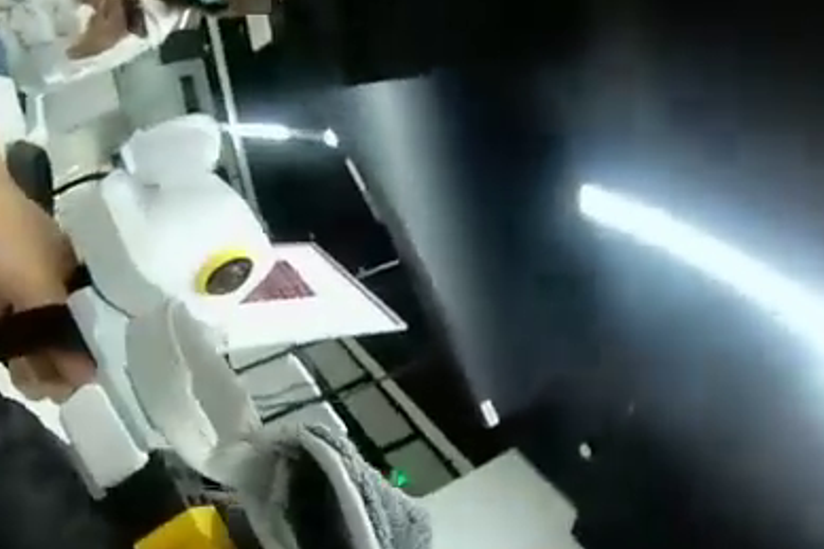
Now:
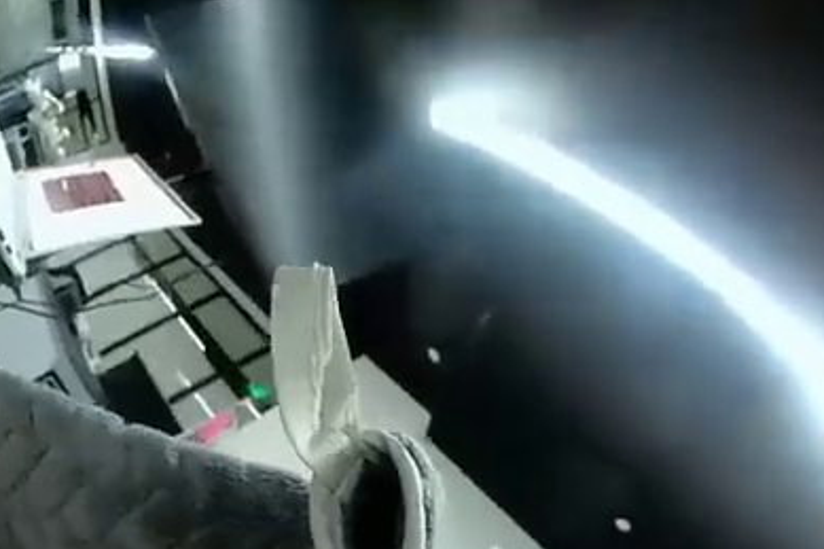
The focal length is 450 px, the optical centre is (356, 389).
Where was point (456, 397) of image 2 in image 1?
[604, 495]
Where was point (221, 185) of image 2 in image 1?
[420, 290]
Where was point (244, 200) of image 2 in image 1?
[446, 307]
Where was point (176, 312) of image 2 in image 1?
[323, 397]
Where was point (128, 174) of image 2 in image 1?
[311, 266]
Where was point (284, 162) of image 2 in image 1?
[482, 267]
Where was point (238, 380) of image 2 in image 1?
[383, 469]
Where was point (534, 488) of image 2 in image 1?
out of view
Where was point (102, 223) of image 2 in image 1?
[298, 323]
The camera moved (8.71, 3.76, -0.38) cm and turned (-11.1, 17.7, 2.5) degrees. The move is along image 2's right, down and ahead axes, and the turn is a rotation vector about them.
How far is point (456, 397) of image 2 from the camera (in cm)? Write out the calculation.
In image 1: (604, 495)
Lens distortion: too large to triangulate
Depth by eye ≈ 290.8 cm
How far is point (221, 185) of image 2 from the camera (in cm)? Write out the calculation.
In image 1: (420, 290)
Lens distortion: too large to triangulate
Depth by eye ≈ 55.6 cm
